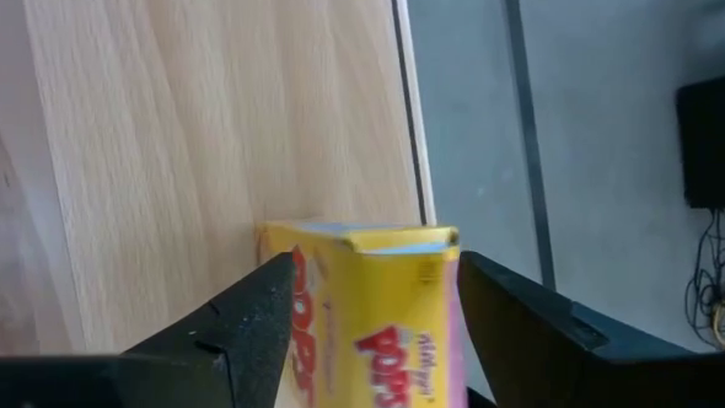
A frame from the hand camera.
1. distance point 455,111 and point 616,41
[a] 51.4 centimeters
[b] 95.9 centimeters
b
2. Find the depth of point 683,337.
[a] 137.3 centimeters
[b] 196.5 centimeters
b
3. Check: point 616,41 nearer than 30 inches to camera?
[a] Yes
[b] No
b
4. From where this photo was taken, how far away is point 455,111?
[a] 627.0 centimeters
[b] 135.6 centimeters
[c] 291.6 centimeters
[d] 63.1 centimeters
b
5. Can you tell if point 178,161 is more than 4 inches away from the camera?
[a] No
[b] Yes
b
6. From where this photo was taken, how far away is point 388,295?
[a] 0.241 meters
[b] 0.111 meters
b
